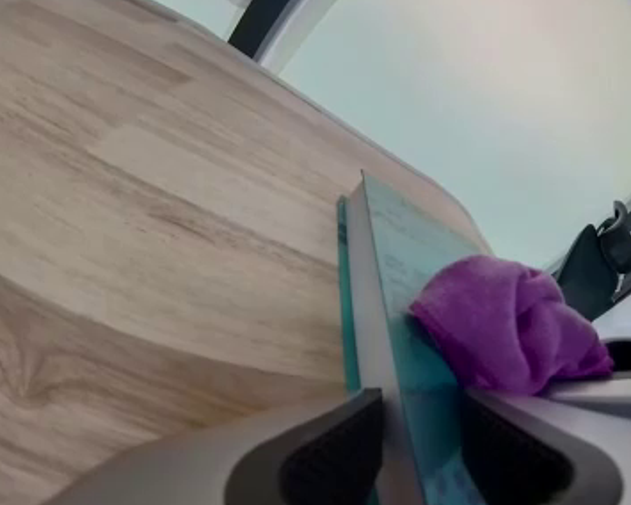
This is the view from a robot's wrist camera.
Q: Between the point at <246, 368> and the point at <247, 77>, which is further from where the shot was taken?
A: the point at <247, 77>
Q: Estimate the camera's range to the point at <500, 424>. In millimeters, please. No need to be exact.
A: about 66 mm
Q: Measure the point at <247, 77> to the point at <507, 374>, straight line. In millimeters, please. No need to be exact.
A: about 395 mm
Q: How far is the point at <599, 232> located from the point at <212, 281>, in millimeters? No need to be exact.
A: about 959 mm
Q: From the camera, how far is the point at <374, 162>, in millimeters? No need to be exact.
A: about 364 mm
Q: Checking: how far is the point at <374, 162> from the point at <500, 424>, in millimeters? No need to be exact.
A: about 353 mm
